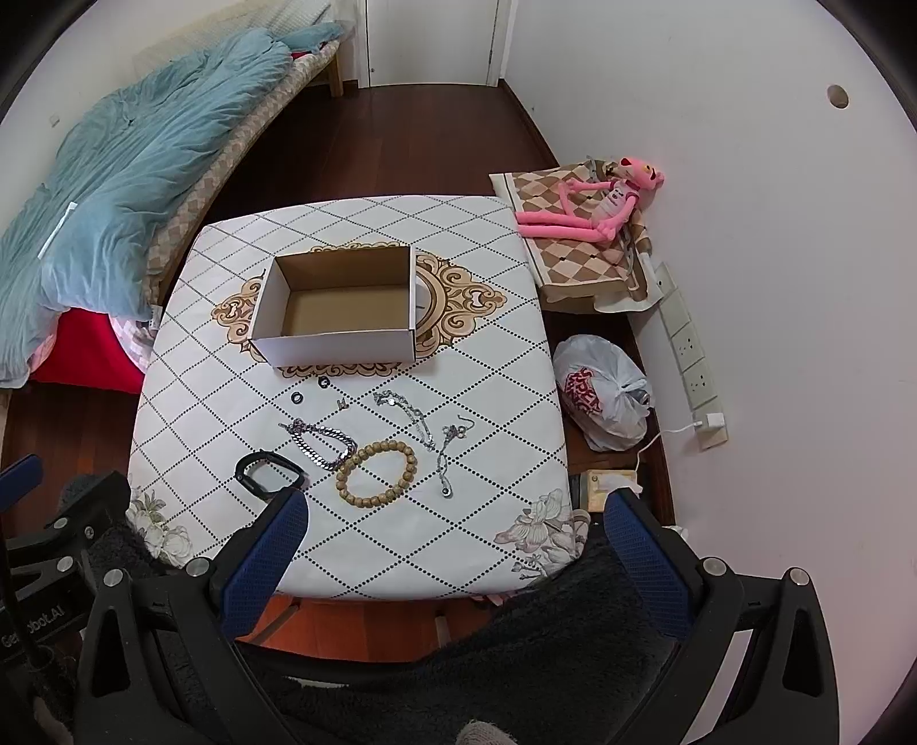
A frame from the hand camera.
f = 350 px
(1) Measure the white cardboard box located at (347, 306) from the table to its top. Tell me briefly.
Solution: It stands 70 mm high.
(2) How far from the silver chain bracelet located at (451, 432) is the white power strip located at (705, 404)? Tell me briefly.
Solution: Just about 576 mm.
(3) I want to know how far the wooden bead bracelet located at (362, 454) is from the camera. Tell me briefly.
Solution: I'd estimate 353 mm.
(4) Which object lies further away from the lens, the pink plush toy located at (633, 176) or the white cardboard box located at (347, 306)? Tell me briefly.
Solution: Probably the pink plush toy.
